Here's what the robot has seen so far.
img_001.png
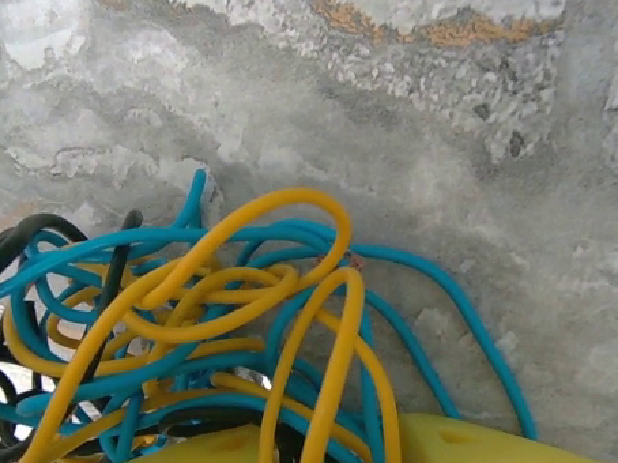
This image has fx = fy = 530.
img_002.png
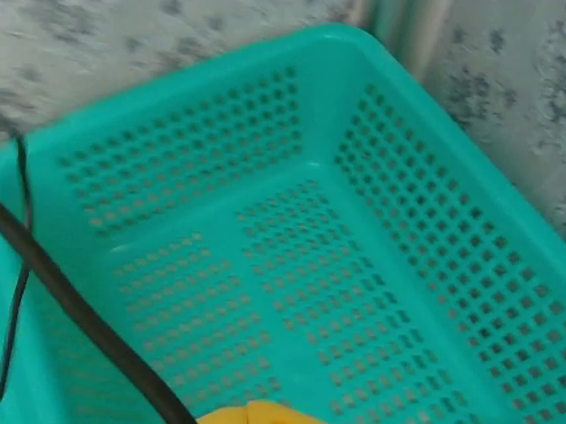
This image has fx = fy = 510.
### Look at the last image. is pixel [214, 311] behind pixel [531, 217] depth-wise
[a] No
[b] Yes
[b]

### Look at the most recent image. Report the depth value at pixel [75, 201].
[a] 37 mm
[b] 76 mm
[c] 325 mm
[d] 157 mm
[c]

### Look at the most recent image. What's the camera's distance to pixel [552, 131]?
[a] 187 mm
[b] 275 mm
[b]

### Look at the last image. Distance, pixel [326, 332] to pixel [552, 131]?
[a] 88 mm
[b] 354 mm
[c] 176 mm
[c]

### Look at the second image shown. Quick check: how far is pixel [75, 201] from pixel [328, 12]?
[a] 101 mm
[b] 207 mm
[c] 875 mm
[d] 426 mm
[b]

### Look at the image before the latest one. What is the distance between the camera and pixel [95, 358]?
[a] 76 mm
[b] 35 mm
[a]

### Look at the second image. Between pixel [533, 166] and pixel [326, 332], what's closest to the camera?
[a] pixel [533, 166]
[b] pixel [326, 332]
[a]

